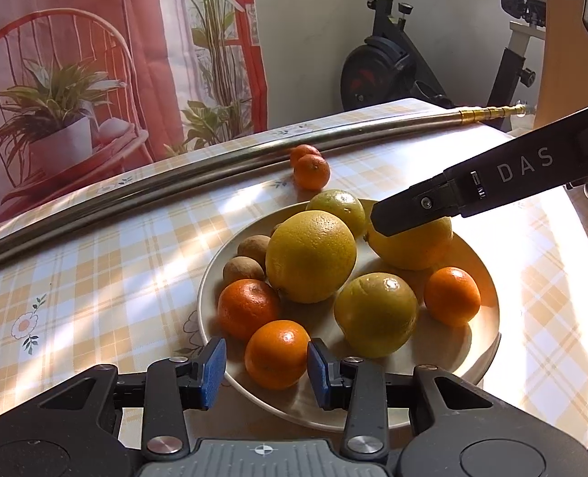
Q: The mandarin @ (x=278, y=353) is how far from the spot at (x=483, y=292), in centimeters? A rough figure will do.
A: 15
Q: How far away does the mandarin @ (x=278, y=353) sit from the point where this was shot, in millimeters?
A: 141
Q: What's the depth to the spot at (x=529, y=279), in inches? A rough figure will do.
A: 9
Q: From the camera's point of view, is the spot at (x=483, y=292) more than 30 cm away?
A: No
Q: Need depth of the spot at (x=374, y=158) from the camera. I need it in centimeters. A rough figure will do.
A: 41
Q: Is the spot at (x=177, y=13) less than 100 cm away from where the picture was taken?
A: Yes
